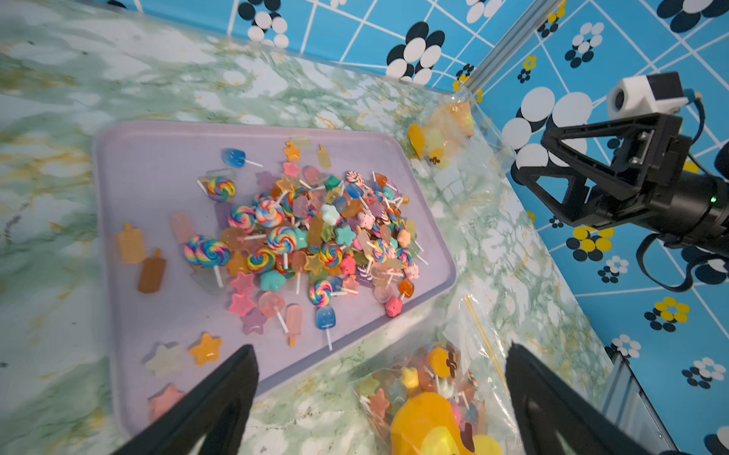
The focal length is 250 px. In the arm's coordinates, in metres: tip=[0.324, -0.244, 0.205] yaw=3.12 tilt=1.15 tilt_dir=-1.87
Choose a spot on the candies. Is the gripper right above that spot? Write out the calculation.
Candies: at (307, 244)
Spot straight below the gripper: (268, 382)
Gap right in the image ≈ 0.008 m
Gap up in the image ≈ 0.120 m
Image right, in the arm's axes = (cos(yaw), sin(yaw)) = (cos(3.12), sin(3.12)) = (-1.000, 0.022)
Image up, in the arm's axes = (-sin(yaw), cos(yaw)) = (-0.022, -1.000)
Move = gap right × image right + gap up × image up = 0.008 × (-1.000, 0.022) + 0.120 × (-0.022, -1.000) = (-0.011, -0.120) m
New position = tip + move = (0.324, -0.244) + (-0.011, -0.120) = (0.313, -0.364) m
Length of the move = √((-0.011)² + (-0.120)²) = 0.121 m
Lined up (within 0.02 m)? 0.121 ≥ 0.02, so no
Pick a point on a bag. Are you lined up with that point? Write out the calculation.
Bag: at (433, 394)
Spot straight below the gripper: (268, 382)
Gap right in the image ≈ 0.158 m
Gap up in the image ≈ -0.008 m
Image right, in the arm's axes = (cos(yaw), sin(yaw)) = (cos(3.12), sin(3.12)) = (-1.000, 0.022)
Image up, in the arm's axes = (-sin(yaw), cos(yaw)) = (-0.022, -1.000)
Move = gap right × image right + gap up × image up = 0.158 × (-1.000, 0.022) + (-0.008) × (-0.022, -1.000) = (-0.158, 0.011) m
New position = tip + move = (0.324, -0.244) + (-0.158, 0.011) = (0.166, -0.233) m
Length of the move = √((-0.158)² + 0.011²) = 0.158 m
Lined up (within 0.02 m)? 0.158 ≥ 0.02, so no
